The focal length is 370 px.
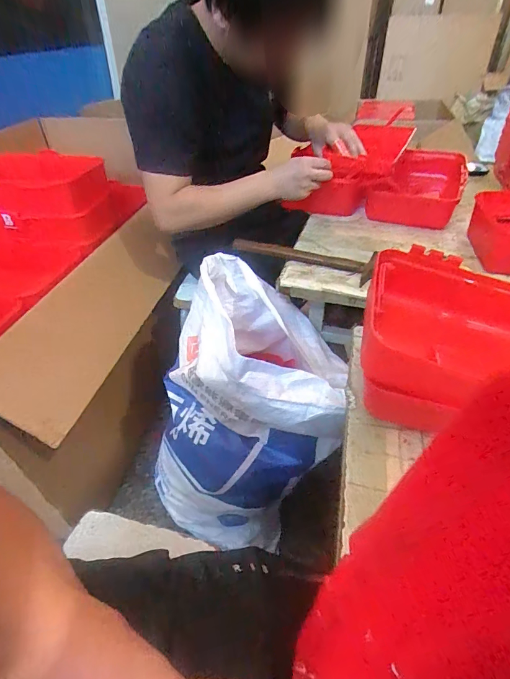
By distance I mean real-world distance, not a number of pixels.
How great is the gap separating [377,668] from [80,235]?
95.4cm

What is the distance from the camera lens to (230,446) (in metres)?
0.71

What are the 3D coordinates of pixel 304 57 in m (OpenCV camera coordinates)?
(0.178, -1.017, 1.328)

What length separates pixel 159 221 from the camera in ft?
3.01

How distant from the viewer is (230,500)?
787 mm

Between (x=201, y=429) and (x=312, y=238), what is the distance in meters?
0.48

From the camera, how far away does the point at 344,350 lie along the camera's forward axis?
2.632 ft

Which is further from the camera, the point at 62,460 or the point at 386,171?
the point at 62,460

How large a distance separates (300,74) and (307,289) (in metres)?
1.18

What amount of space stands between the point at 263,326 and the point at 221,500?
0.39m

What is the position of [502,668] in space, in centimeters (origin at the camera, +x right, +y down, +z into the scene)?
(16.5, 21.9, 24.5)

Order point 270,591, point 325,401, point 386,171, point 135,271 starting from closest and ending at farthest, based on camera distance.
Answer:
1. point 270,591
2. point 325,401
3. point 386,171
4. point 135,271

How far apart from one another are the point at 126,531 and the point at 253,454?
24.8 cm

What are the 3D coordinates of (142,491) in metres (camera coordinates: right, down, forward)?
(-0.345, 0.467, 1.131)

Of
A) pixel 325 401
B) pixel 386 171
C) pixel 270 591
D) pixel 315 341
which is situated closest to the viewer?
pixel 270 591

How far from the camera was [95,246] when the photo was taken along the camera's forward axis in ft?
3.05

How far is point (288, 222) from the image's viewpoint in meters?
1.08

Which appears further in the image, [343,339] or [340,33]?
[340,33]

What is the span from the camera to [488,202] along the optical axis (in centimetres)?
74.2

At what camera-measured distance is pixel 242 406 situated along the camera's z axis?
1.910 ft

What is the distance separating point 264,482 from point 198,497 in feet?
0.58

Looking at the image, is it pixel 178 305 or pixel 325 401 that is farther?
pixel 178 305

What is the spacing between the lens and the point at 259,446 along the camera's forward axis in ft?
2.26
